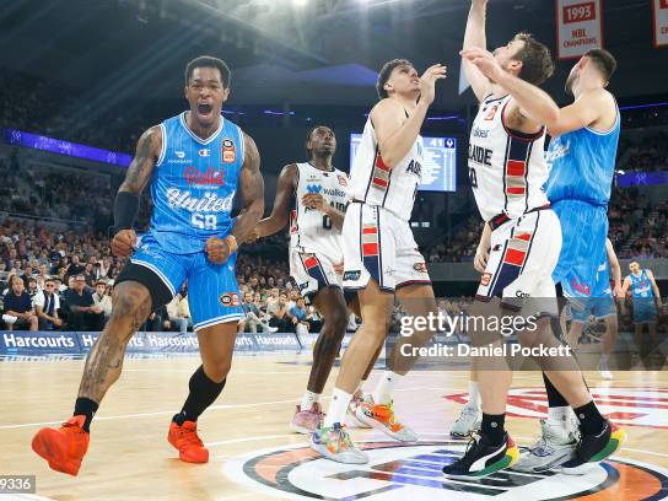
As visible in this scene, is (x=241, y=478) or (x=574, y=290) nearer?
(x=241, y=478)

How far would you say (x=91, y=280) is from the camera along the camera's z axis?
1677cm

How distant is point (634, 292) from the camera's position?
14566 millimetres

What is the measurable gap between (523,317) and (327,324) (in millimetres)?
1913

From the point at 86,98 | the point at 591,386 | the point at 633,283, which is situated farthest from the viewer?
the point at 86,98

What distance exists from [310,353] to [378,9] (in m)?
8.62

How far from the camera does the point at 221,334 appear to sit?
4032mm

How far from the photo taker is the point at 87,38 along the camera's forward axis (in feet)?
87.5

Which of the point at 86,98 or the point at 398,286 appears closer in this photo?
the point at 398,286

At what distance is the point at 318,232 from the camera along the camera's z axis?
590cm

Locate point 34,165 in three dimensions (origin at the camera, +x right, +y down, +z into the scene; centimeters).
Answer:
(-1053, -301, 2691)

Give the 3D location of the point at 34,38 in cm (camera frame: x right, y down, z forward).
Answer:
(-1053, -746, 2690)

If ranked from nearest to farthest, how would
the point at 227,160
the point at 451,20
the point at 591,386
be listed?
the point at 227,160 < the point at 591,386 < the point at 451,20

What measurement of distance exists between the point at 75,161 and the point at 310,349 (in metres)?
15.2

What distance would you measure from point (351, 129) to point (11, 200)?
14.5 meters

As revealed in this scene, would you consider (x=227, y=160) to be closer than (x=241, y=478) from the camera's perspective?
No

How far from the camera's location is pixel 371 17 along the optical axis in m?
20.4

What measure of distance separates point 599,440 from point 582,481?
239 mm

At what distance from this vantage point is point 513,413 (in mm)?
5826

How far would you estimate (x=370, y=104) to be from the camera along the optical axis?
32.1 meters

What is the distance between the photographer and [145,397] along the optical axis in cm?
693

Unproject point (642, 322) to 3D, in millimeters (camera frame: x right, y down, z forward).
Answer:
(6835, 1591, 17193)

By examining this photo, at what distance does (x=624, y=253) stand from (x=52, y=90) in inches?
866
